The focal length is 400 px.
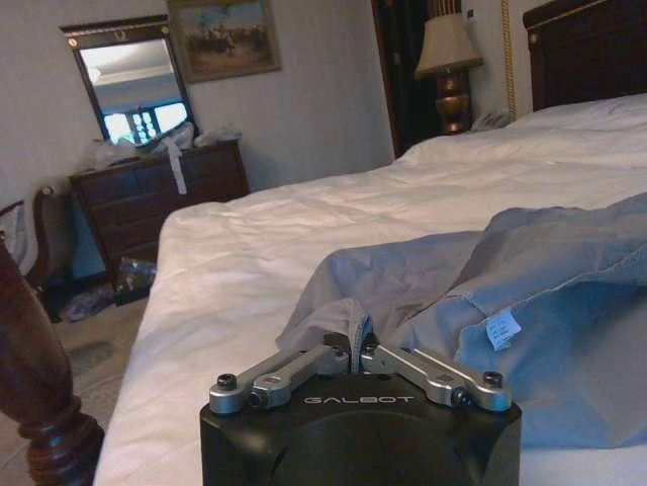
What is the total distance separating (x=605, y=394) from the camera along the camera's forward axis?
0.840ft

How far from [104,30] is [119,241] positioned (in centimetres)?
158.9

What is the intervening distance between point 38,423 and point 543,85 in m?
2.569

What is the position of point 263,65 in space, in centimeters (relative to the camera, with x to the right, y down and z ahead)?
(-53.9, -158.3, 343.6)

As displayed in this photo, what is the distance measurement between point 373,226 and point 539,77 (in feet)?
6.601

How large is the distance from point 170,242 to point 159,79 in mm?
2580

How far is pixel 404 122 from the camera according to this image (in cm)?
380.7

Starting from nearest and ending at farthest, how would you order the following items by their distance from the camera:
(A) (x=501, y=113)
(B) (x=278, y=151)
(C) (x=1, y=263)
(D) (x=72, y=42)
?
1. (C) (x=1, y=263)
2. (A) (x=501, y=113)
3. (D) (x=72, y=42)
4. (B) (x=278, y=151)

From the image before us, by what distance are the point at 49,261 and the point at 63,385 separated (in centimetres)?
243.2

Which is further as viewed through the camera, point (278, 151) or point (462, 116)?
point (278, 151)

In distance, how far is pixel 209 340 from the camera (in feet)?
1.541

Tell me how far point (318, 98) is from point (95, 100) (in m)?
1.835

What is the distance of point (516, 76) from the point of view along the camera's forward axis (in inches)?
94.93

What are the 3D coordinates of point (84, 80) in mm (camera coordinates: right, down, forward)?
(-1814, -1261, 2970)

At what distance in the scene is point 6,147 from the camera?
293.3 centimetres

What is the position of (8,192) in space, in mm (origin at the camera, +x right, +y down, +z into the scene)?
(-2401, -419, 2990)

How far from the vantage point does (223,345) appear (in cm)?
45.0

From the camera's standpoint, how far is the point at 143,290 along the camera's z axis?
109.80 inches

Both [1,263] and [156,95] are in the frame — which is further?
[156,95]

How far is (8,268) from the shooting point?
525 mm

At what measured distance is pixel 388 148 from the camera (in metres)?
4.010

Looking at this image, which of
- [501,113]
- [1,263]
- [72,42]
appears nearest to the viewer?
[1,263]

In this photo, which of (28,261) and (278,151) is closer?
(28,261)
